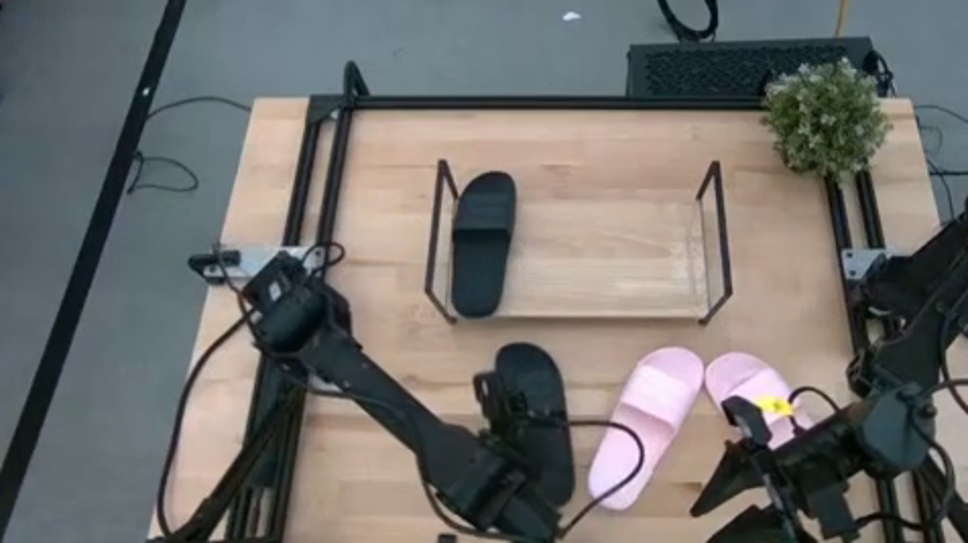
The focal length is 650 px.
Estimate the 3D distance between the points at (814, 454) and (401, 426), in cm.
39.4
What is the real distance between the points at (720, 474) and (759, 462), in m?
0.044
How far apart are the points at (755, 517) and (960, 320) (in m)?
0.280
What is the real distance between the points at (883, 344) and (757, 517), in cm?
21.2
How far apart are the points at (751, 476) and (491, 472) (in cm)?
25.0
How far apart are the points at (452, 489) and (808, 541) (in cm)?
34.2
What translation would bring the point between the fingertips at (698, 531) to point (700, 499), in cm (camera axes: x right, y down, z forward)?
0.3, -2.8, 0.5
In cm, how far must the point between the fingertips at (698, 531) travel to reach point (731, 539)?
3.0
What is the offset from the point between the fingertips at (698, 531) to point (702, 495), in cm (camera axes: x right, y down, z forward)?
0.5, -3.0, 0.8
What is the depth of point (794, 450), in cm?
61.7
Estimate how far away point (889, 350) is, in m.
0.649
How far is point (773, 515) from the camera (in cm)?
62.1
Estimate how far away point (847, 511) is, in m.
0.545
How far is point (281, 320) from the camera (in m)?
0.679
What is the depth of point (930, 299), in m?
0.656
